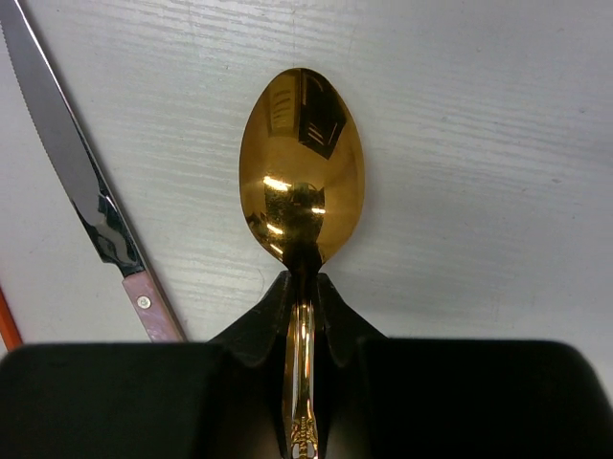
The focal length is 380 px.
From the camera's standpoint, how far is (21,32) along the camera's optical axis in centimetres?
14.0

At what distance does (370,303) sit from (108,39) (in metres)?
0.146

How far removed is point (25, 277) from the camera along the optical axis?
0.169 meters

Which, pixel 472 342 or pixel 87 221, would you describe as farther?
pixel 87 221

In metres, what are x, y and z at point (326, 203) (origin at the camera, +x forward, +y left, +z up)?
(0.129, -0.008, 0.008)

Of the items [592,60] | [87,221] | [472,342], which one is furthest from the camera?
[87,221]

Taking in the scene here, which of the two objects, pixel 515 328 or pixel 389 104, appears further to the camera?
pixel 515 328

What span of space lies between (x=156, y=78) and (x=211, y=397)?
135 millimetres

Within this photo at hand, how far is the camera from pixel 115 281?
0.167m

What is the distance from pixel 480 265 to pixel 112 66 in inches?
6.47

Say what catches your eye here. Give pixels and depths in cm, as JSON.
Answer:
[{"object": "gold spoon", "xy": [301, 172], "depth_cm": 12.8}]

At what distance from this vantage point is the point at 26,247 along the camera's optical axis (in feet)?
0.541

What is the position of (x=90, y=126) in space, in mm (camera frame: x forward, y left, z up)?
(148, 84, 40)

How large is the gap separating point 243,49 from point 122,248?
9.5cm

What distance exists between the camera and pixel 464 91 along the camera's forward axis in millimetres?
136

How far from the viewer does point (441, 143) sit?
14.2 centimetres

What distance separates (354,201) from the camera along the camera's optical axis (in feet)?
0.432

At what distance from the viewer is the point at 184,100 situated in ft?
0.470
